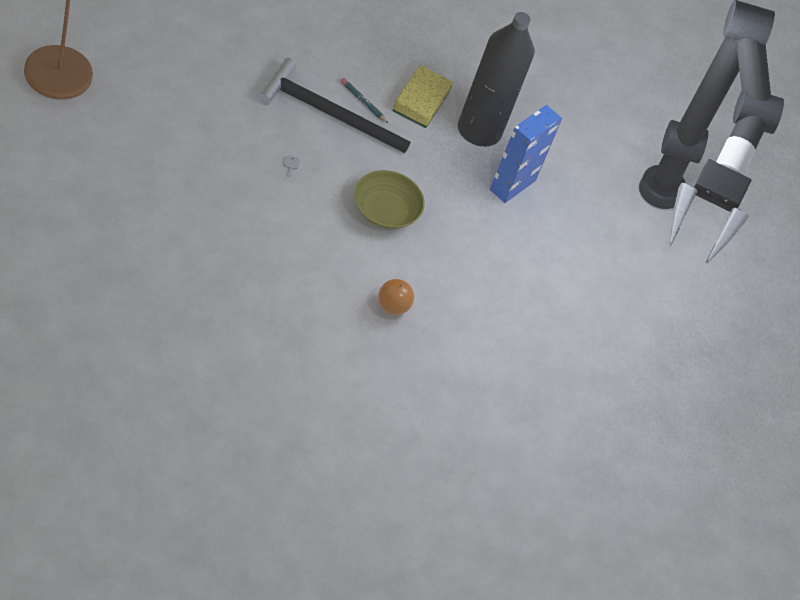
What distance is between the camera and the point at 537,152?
438.7 centimetres

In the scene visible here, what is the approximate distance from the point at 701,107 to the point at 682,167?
7.29 inches

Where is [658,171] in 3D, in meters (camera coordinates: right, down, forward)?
(0.484, -0.240, 4.497)

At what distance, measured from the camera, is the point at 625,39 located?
4.776 metres

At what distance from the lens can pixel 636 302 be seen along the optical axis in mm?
4384

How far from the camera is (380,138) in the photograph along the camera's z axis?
4.461m

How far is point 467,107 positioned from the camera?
14.703ft

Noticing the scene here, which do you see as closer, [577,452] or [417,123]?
[577,452]

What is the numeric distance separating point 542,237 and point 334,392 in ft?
1.826

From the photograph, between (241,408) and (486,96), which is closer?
(241,408)

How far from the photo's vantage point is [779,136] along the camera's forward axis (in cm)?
471.3

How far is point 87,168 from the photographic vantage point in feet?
14.062

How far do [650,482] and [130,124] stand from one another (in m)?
1.140

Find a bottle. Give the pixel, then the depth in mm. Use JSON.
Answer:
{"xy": [497, 83], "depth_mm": 4384}

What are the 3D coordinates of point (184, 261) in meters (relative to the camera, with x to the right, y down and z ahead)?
(-0.378, -0.067, 4.212)

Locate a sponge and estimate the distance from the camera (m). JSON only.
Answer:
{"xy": [422, 96], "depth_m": 4.522}

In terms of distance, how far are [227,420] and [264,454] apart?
0.088 metres

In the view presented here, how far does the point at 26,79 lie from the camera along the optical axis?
436.5 centimetres
